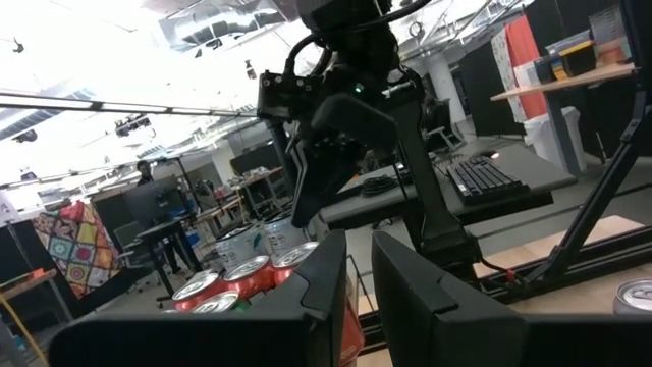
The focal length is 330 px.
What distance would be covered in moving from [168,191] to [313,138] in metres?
3.907

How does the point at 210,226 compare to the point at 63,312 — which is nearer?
the point at 63,312

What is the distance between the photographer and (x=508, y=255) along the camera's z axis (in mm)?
681

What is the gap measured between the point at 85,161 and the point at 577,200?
5562mm

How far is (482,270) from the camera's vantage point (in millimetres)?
630

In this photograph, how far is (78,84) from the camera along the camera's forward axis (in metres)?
3.115

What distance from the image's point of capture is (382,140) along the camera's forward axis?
238 mm

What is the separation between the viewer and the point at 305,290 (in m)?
0.065

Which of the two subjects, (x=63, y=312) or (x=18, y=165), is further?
(x=18, y=165)

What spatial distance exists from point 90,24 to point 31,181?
2.474 m

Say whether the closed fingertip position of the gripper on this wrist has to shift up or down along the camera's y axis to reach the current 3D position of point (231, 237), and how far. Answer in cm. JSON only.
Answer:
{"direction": "down", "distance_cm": 4.3}

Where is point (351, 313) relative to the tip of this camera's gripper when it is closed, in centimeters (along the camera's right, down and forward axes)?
(1.6, 12.3, 26.1)

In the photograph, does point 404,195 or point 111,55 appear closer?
point 404,195

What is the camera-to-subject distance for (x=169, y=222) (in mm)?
3696

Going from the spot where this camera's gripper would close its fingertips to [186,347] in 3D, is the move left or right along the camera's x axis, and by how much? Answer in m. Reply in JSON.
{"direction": "left", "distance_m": 0.025}

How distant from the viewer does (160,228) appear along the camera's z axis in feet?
11.755

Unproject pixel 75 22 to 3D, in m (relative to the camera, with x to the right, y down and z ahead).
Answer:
(-2.208, -1.427, 2.847)

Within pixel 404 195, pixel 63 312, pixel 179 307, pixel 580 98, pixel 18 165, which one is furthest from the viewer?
pixel 18 165

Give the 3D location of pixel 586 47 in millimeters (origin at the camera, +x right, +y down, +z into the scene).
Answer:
(1661, -899, 2107)

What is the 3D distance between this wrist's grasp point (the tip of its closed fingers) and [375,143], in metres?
0.139

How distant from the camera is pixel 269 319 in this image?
0.034m

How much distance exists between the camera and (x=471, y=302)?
6.1cm

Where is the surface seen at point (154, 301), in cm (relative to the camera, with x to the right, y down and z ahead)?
(-214.2, 140.4, 401.5)

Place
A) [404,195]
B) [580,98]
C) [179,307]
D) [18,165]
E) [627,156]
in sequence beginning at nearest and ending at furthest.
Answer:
[179,307]
[627,156]
[404,195]
[580,98]
[18,165]

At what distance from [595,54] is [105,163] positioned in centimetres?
536.6

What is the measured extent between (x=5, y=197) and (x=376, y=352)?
17.439 ft

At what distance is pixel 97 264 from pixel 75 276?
282 mm
